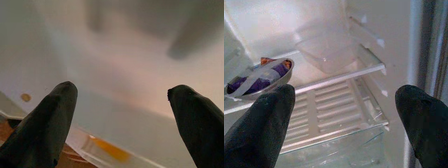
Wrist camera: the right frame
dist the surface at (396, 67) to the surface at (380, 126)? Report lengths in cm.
21.6 centimeters
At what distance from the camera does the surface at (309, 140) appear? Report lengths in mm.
428 millimeters
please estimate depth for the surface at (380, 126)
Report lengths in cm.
43.3 centimeters
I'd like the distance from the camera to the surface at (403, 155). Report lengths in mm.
384 millimeters
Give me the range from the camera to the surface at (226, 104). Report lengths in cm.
35.0 centimeters
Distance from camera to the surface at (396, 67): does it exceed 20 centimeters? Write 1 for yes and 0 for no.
1
